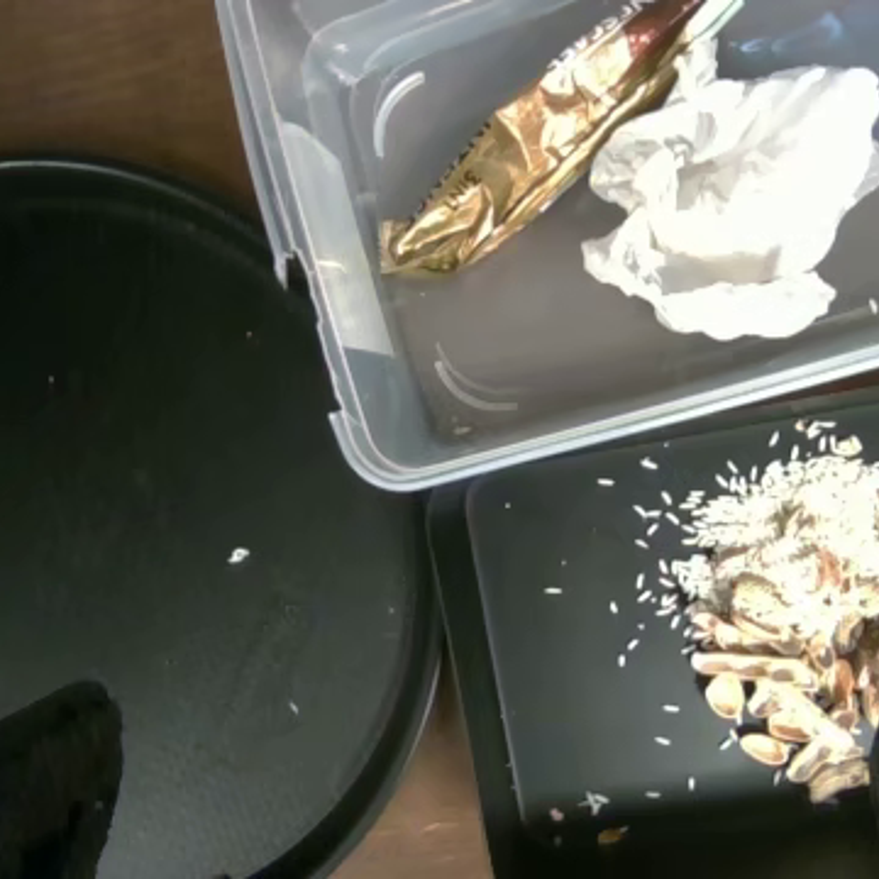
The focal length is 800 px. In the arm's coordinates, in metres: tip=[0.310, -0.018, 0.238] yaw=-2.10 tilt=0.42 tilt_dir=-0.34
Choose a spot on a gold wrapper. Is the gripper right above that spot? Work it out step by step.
Gold wrapper: at (604, 84)
Where the gripper would land: (543, 512)
Gap right in the picture ≈ 0.023 m
Gap up in the picture ≈ 0.167 m
Picture right, in the arm's axes = (cos(yaw), sin(yaw)) = (cos(-2.10), sin(-2.10)) = (-0.505, -0.863)
Picture up, in the arm's axes = (-sin(yaw), cos(yaw)) = (0.863, -0.505)
Move = gap right × picture right + gap up × picture up = 0.023 × (-0.505, -0.863) + 0.167 × (0.863, -0.505) = (0.133, -0.104) m
New position = tip + move = (0.310, -0.018) + (0.133, -0.104) = (0.443, -0.122) m
Length of the move = √(0.133² + (-0.104)²) = 0.169 m
Lined up (within 0.02 m)? 0.169 ≥ 0.02, so no
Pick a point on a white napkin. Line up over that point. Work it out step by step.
White napkin: at (738, 169)
Where the gripper would land: (543, 512)
Gap right in the picture ≈ 0.068 m
Gap up in the picture ≈ 0.125 m
Picture right, in the arm's axes = (cos(yaw), sin(yaw)) = (cos(-2.10), sin(-2.10)) = (-0.505, -0.863)
Picture up, in the arm's axes = (-sin(yaw), cos(yaw)) = (0.863, -0.505)
Move = gap right × picture right + gap up × picture up = 0.068 × (-0.505, -0.863) + 0.125 × (0.863, -0.505) = (0.074, -0.122) m
New position = tip + move = (0.310, -0.018) + (0.074, -0.122) = (0.384, -0.140) m
Length of the move = √(0.074² + (-0.122)²) = 0.143 m
Lined up before the move (within 0.02 m)? 0.143 ≥ 0.02, so no
